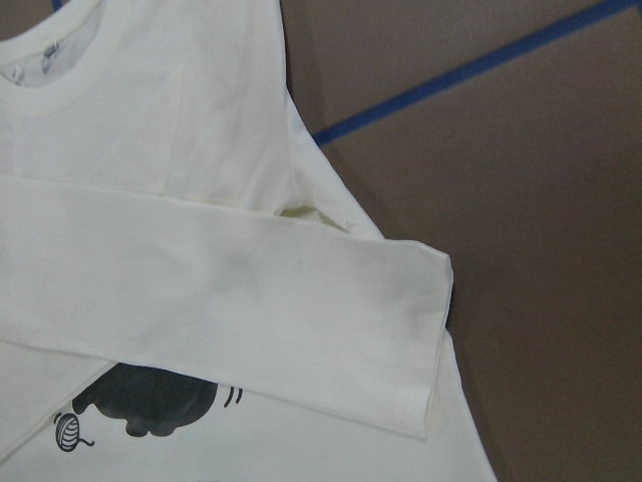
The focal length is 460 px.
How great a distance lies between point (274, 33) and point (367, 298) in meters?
0.200

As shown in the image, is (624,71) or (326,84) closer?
(624,71)

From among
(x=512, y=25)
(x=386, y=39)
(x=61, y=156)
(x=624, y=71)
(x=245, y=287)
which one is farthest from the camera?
(x=61, y=156)

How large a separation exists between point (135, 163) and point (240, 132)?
0.100m

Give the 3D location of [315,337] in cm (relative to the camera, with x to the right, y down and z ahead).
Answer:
(-0.5, 6.5, 30.8)

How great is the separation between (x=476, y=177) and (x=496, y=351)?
0.103 metres

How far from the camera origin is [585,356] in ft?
0.830

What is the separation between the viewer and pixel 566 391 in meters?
0.256

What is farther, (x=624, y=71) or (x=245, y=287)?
(x=245, y=287)

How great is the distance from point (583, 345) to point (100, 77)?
1.350 feet

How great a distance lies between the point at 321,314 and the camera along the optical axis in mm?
307

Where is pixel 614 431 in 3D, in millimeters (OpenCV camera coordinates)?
(156, 102, 246)

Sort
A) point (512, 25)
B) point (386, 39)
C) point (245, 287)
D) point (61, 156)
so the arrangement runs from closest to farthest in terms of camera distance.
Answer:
point (512, 25) → point (386, 39) → point (245, 287) → point (61, 156)

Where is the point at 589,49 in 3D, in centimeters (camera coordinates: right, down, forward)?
(15.0, -10.6, 25.9)

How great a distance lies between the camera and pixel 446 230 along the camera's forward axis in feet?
0.930

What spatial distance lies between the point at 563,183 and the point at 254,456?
0.869 feet

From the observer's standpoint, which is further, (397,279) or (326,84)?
(326,84)

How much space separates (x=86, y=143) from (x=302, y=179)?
0.212m

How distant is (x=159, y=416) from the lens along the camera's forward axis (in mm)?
354

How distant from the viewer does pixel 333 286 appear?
304 mm

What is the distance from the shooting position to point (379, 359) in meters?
0.291

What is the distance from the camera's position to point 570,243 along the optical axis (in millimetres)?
258

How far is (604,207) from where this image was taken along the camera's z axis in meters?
0.253
